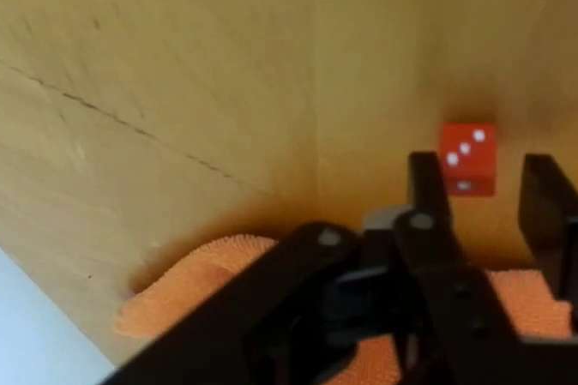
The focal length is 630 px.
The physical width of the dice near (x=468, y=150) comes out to 0.6 inches.
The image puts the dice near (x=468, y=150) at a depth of 6.6 inches.
